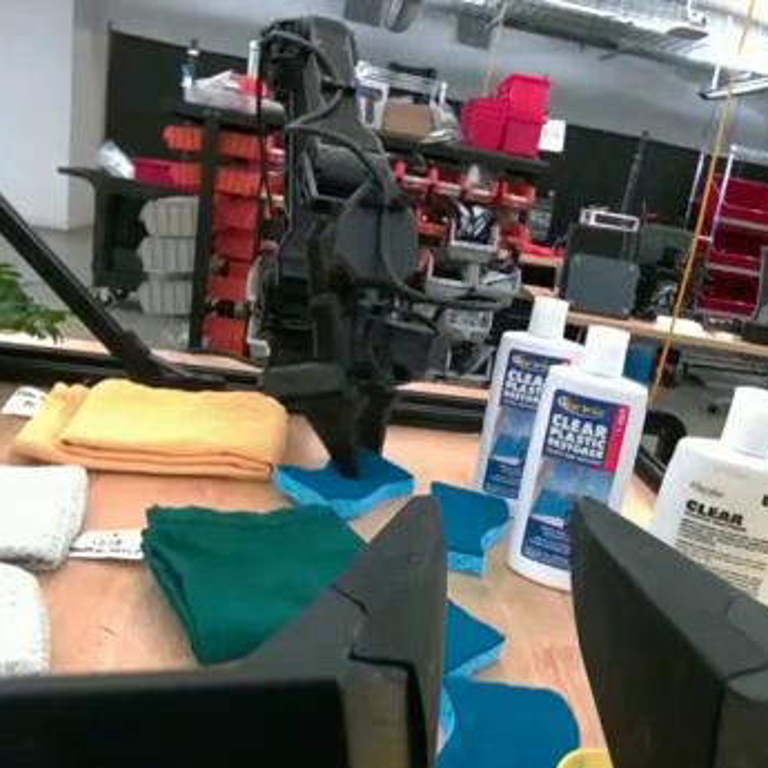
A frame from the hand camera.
From the fingertips, how would one move along the gripper's axes to arrive at the green cloth at 243,566? (Unit: inches)
5.0 inches left, 6.9 inches down and 10.3 inches forward, gripper frame.
